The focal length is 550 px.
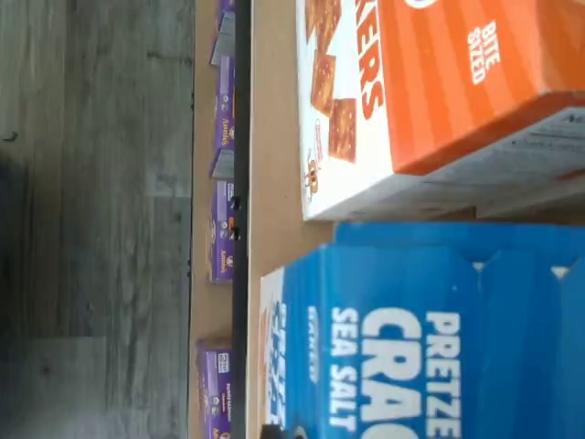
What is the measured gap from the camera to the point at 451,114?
0.155 m

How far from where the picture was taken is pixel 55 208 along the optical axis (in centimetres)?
96.6

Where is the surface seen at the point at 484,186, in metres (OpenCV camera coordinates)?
(0.072, -0.017, 0.215)

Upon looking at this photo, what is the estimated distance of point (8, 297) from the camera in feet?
3.058

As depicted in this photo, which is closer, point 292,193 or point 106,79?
point 292,193

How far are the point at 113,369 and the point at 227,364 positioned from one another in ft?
1.052

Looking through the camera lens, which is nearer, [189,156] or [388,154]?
[388,154]

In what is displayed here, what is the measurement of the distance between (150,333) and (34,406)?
21.6 cm

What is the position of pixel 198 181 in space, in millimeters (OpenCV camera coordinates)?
(-179, -84, 972)

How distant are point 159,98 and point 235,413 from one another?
0.813 metres

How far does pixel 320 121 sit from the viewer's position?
28.0cm

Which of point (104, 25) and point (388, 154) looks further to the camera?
point (104, 25)

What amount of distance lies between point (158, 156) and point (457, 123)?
926 millimetres

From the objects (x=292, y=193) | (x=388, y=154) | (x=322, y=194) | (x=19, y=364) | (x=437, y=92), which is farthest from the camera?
(x=19, y=364)

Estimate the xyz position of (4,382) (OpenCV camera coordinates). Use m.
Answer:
(-0.489, 0.253, 0.915)

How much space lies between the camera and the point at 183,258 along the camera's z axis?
1.008 m

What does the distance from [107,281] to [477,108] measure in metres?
0.922

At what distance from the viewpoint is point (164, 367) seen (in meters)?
0.977

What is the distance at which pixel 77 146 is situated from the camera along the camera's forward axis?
987mm

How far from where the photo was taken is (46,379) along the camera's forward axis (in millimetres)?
930

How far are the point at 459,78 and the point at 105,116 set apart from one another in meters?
0.957

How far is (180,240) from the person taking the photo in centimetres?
101.1

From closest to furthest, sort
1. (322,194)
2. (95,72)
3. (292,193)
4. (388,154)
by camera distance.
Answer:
(388,154), (322,194), (292,193), (95,72)
